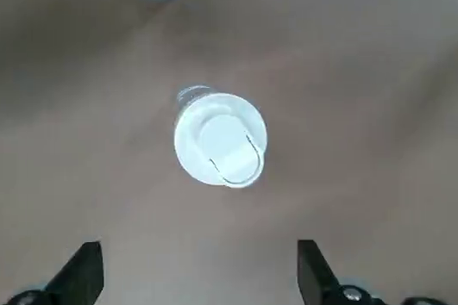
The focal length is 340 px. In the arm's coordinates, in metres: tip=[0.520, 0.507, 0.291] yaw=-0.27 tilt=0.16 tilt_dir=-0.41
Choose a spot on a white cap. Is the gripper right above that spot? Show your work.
White cap: at (221, 138)
Where the gripper would land: (180, 138)
Offset right in the image ≈ 0.014 m
Offset up in the image ≈ 0.044 m
Image right, in the arm's axes = (cos(yaw), sin(yaw)) = (cos(-0.27), sin(-0.27)) = (0.964, -0.267)
Image up, in the arm's axes = (-sin(yaw), cos(yaw)) = (0.267, 0.964)
Move = offset right × image right + offset up × image up = 0.014 × (0.964, -0.267) + 0.044 × (0.267, 0.964) = (0.025, 0.039) m
Goal = tip + move = (0.520, 0.507) + (0.025, 0.039) = (0.545, 0.546) m
Length of the move = √(0.025² + 0.039²) = 0.046 m
Lined up (within 0.02 m)? 0.046 ≥ 0.02, so no
